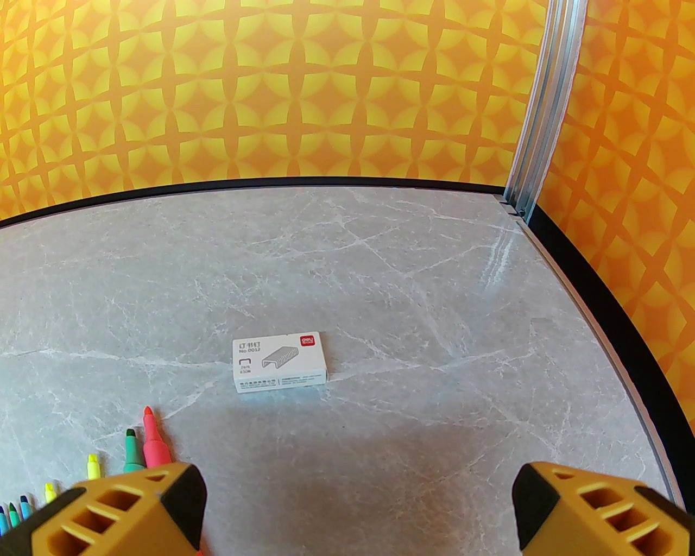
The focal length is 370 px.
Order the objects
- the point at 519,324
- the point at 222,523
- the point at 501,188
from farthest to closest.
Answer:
1. the point at 501,188
2. the point at 519,324
3. the point at 222,523

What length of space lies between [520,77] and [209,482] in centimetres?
52.1

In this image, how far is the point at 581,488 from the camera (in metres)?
0.067

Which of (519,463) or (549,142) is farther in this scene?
(549,142)

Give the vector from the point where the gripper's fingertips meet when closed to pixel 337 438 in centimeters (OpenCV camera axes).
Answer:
(-1.0, 2.9, 10.2)

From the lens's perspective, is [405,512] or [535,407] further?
[535,407]

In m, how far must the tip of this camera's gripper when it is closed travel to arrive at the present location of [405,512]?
0.099

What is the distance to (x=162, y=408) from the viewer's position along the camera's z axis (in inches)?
7.53

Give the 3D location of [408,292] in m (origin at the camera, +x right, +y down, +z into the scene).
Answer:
(0.045, -0.005, 0.285)

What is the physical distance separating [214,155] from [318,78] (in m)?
0.156

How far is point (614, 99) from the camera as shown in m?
0.267

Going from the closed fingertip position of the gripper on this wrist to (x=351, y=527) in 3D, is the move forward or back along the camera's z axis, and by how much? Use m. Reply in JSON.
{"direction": "forward", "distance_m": 0.065}

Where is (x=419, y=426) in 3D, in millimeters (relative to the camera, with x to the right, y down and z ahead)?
(40, 75, 201)

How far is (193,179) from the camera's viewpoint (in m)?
0.412

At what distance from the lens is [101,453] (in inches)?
6.35

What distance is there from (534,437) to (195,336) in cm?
23.5

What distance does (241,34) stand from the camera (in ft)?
0.987

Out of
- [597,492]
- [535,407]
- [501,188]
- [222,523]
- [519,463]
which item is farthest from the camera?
[501,188]

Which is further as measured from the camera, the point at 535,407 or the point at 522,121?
the point at 522,121

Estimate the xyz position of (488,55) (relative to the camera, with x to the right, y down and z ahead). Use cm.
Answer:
(16.7, -29.6, 34.1)

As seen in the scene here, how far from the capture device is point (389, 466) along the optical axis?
182mm

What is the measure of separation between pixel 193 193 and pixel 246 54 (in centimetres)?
17.9

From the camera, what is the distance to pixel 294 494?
0.545 feet

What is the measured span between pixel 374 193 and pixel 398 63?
162 mm

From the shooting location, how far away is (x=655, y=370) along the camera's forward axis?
9.66 inches

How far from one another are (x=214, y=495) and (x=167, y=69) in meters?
0.420

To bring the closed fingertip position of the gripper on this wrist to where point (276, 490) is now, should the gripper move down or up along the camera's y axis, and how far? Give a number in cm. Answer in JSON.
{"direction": "down", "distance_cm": 5.1}
